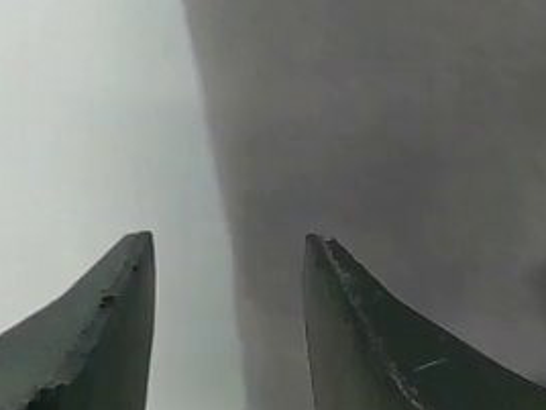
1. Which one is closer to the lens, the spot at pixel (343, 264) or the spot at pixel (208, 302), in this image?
The spot at pixel (343, 264)
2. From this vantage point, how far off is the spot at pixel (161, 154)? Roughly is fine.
0.23 meters
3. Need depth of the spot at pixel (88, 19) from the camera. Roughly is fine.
0.22 meters
